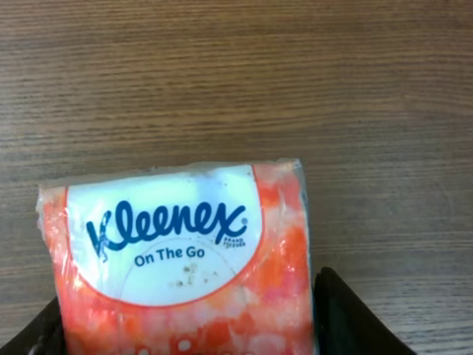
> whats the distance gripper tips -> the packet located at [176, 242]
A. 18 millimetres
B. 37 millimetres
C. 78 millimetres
B. 37 millimetres
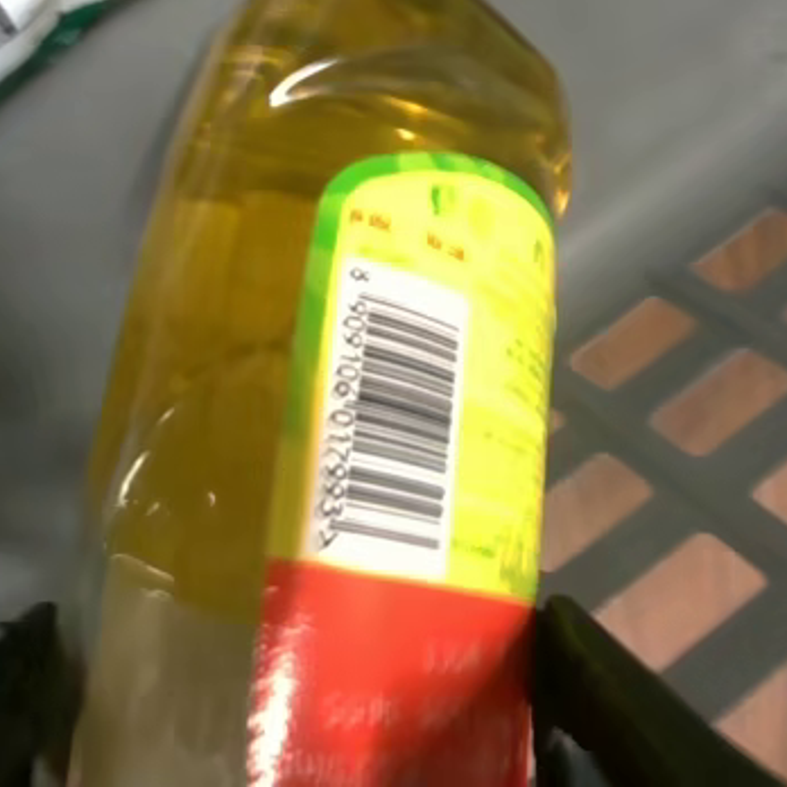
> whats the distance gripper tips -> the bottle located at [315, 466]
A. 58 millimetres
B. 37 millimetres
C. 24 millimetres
B. 37 millimetres
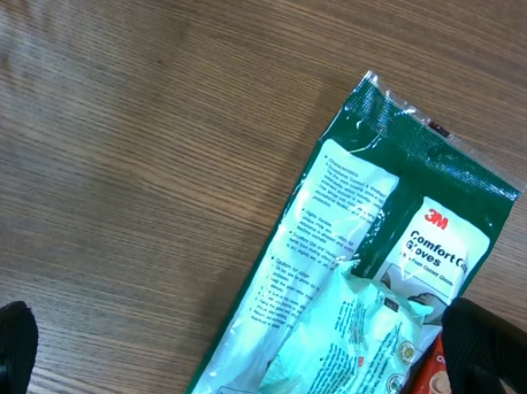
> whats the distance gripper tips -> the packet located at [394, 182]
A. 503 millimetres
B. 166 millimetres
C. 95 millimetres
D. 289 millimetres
B. 166 millimetres
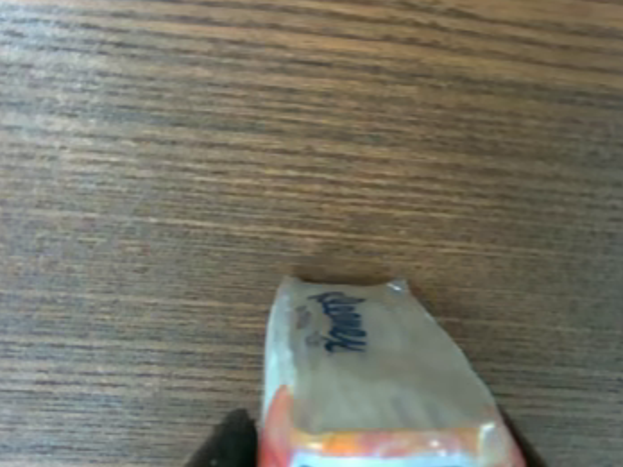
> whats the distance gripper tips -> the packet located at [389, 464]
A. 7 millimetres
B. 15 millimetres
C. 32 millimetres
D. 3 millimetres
C. 32 millimetres
